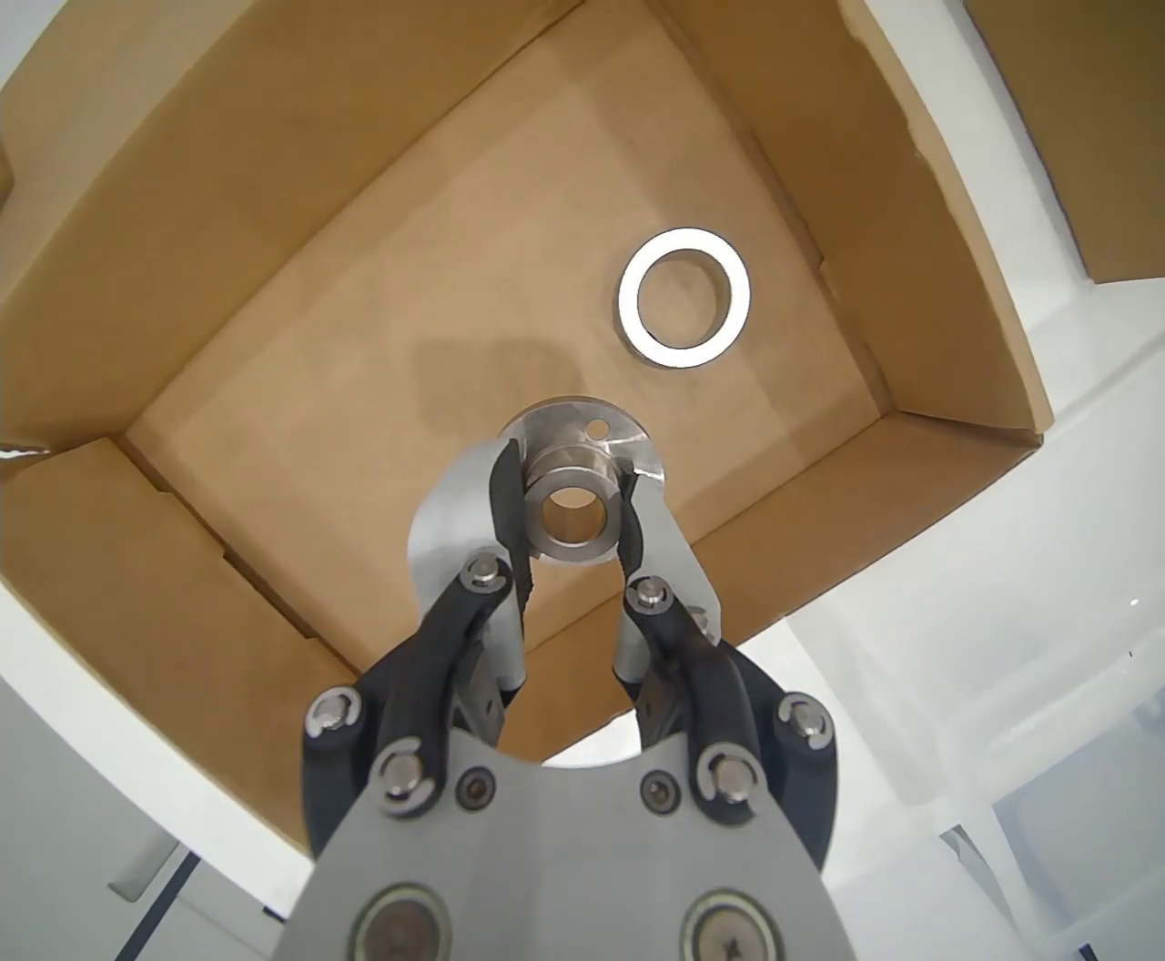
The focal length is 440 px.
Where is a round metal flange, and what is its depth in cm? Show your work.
Position in the image: (576, 441)
Opposite edges: (567, 397), (609, 558)
Size in the image = √((609 - 567)² + (558 - 397)²) = 166 px
Physical size ≈ 4.9 cm
Distance = focal length · physical size / size in the image = 440 · 4.9 / 166 = 13.0 cm
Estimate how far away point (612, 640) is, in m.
0.188
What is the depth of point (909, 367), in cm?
15.8
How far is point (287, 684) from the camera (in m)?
0.194
